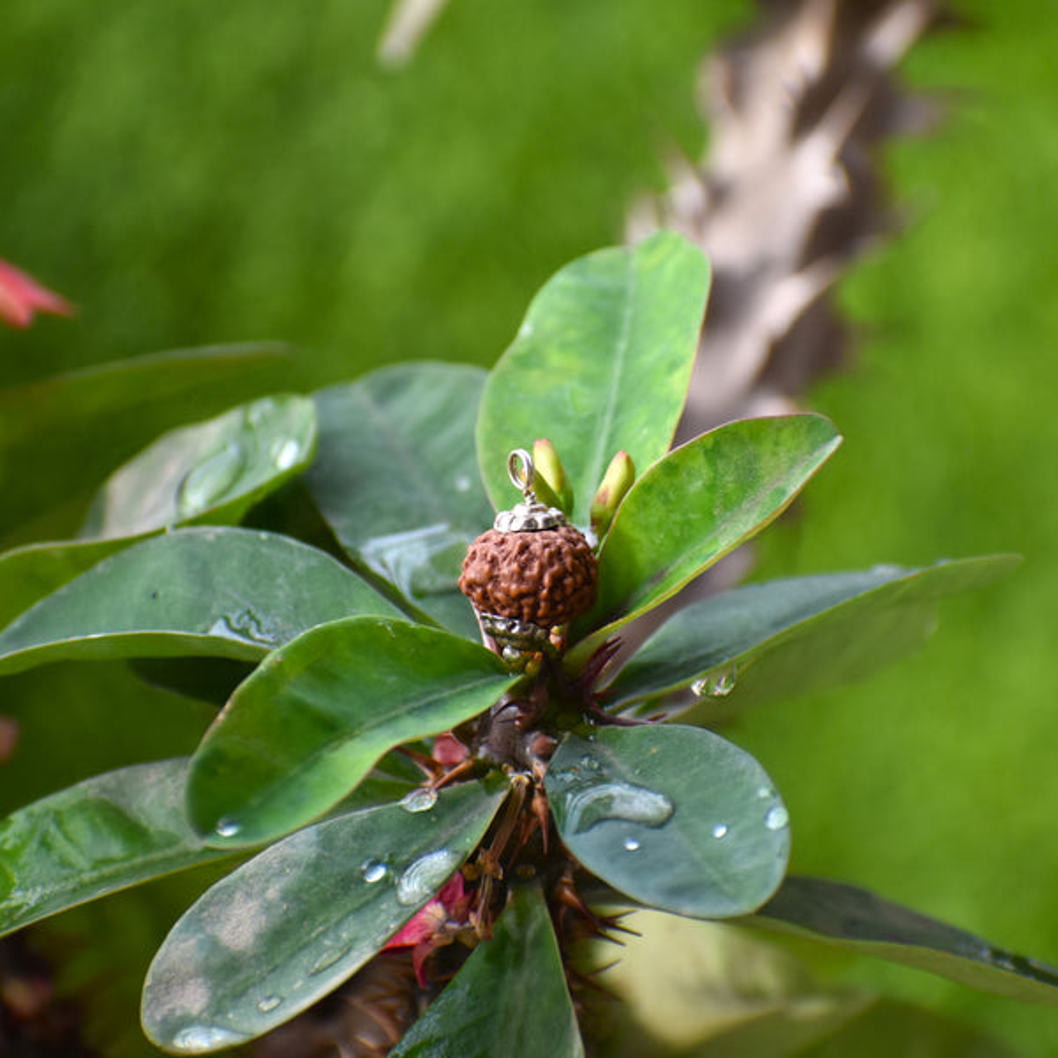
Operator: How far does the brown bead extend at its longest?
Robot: It's about 2 cm long.
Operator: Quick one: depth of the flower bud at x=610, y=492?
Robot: About 29 cm from the camera.
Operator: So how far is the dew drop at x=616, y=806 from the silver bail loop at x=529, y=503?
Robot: Estimated: 5 cm.
